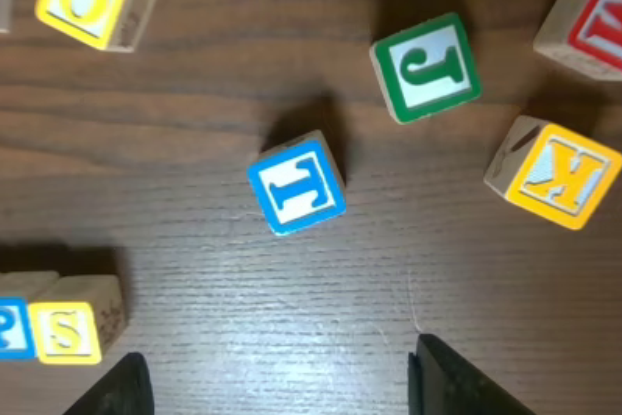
Input: Could you tell me the width of the blue block at column 293, row 173? Use a full sentence.
Output: The blue block at column 293, row 173 is approximately 3.1 cm in width.
Input: Does the green-framed cube at column 421, row 60 fit in 2 cm of space side to side? True or false?
Output: false
Input: How far into the scene is the blue block at column 293, row 173, counting from the camera? Use a full sentence.
Output: From where the picture was taken, the blue block at column 293, row 173 is about 19.0 cm away.
Input: So how far away from us is the yellowish cube at column 95, row 0 in this picture? Use a full sentence.
Output: The yellowish cube at column 95, row 0 lies at roughly 18.4 cm from the camera.
